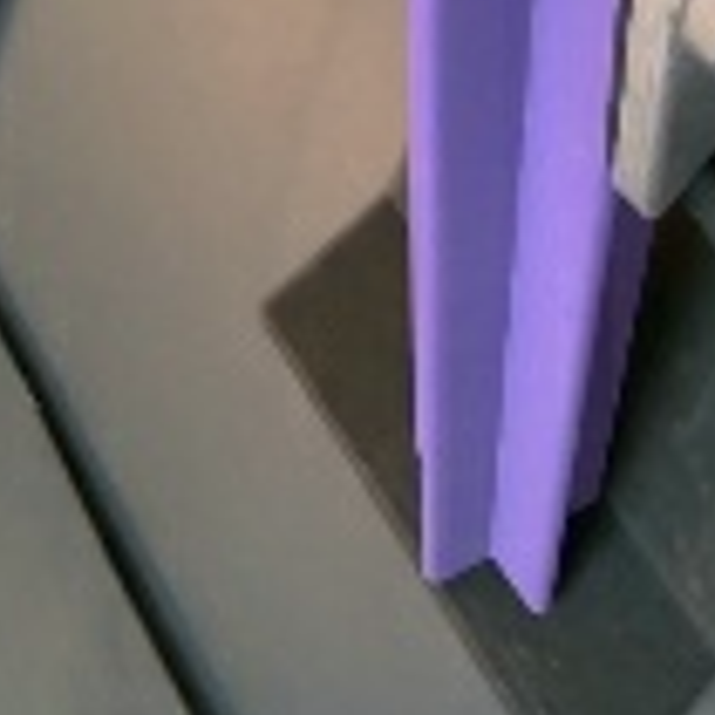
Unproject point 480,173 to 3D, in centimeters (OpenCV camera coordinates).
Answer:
(1.8, -2.0, 15.5)

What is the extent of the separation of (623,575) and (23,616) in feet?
0.693

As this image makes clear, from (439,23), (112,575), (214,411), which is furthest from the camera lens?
(112,575)

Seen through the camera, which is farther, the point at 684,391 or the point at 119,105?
the point at 119,105

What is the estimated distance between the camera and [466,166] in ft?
0.501

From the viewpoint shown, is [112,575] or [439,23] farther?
[112,575]

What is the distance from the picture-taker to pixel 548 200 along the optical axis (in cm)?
15.5

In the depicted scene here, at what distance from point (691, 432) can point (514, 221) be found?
87 mm

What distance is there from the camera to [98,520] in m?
0.384

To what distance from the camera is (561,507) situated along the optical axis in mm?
203

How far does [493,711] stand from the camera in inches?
11.19

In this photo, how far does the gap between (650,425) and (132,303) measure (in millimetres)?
187

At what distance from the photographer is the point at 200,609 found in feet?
1.165

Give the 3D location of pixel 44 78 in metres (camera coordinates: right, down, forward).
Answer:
(-0.107, -0.073, 0.375)

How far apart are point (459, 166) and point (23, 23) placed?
0.887 feet

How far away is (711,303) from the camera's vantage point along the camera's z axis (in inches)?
8.75

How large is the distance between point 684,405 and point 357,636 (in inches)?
4.74

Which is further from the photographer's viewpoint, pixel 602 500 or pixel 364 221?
pixel 364 221

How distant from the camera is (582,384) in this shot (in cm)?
17.6

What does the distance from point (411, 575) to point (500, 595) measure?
0.190ft

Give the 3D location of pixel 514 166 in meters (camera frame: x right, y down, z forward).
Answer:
(0.023, -0.021, 0.156)

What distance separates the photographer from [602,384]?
18.6 centimetres

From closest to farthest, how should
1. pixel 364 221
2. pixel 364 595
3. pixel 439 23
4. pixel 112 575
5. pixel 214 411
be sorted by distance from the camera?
pixel 439 23
pixel 364 221
pixel 364 595
pixel 214 411
pixel 112 575
